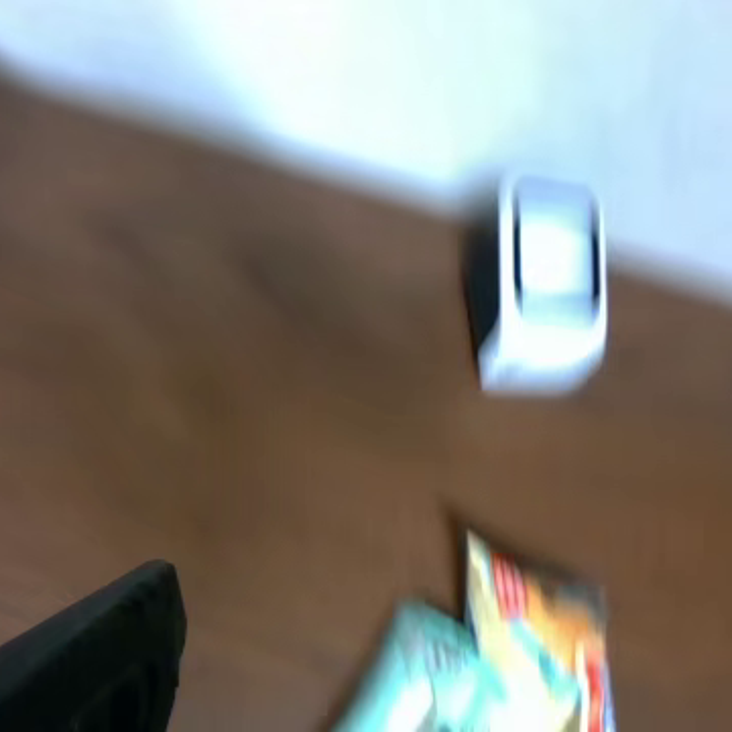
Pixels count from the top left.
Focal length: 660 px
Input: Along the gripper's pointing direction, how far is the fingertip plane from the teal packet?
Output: That'd be 17.3 centimetres.
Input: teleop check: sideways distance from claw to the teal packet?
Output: 1.5 centimetres to the left, more or less.
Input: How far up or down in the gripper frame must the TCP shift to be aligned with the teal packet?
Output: That's 24.3 centimetres down, gripper frame.
